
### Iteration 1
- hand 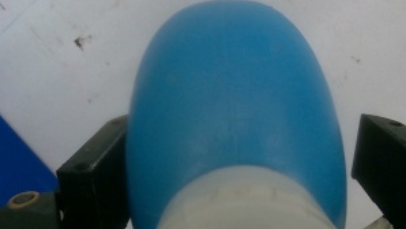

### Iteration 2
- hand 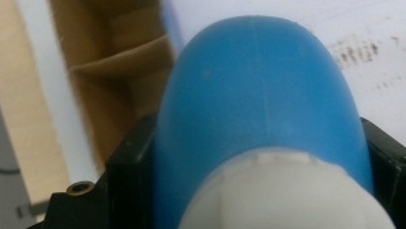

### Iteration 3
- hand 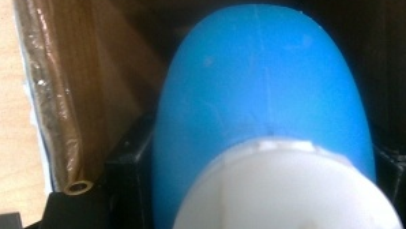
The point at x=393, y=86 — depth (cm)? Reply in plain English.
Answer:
The point at x=393, y=86 is at a depth of 8.5 centimeters.
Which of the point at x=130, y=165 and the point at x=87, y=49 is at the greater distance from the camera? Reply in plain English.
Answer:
In terms of distance to the camera, between the point at x=130, y=165 and the point at x=87, y=49 the larger belongs to the point at x=87, y=49.
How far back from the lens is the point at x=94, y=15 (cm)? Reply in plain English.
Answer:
Relative to the camera, the point at x=94, y=15 sits at a depth of 9.7 centimeters.
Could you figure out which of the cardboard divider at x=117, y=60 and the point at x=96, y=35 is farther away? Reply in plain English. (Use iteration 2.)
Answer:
Between the cardboard divider at x=117, y=60 and the point at x=96, y=35, the object deeper in the scene is the point at x=96, y=35.
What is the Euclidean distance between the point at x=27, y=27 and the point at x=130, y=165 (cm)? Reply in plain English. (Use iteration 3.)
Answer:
The distance separating the point at x=27, y=27 and the point at x=130, y=165 is roughly 3.9 centimeters.
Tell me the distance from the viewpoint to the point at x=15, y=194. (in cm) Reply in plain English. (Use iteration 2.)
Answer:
The range from the camera to the point at x=15, y=194 is 120.8 centimeters.
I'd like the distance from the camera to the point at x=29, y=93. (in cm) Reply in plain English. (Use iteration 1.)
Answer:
The range from the camera to the point at x=29, y=93 is 23.1 centimeters.
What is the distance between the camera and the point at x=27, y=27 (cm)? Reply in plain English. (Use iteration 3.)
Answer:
The z-distance from the camera to the point at x=27, y=27 is 7.0 centimeters.
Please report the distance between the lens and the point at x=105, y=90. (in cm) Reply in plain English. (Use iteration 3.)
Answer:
By my estimate, the point at x=105, y=90 is 9.8 centimeters from the camera.
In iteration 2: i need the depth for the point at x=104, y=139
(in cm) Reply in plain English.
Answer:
Relative to the camera, the point at x=104, y=139 sits at a depth of 30.6 centimeters.
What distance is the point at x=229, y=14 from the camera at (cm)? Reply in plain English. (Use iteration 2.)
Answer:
The camera's distance to the point at x=229, y=14 comes out to 42.8 centimeters.
